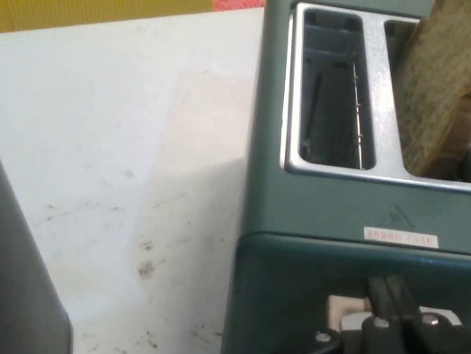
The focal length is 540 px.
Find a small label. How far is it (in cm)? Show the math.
Pixel: (402, 237)
Opposite edges: (364, 232), (438, 242)
Size in pixels = √((438 - 364)² + (242 - 232)²) = 75 px
Physical size ≈ 3.1 cm
Distance from the camera = focal length × physical size / size in pixels = 540 × 3.1 / 75 = 22.3 cm
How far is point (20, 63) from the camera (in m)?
0.510
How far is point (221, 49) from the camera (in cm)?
57.0
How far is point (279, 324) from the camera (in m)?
0.254
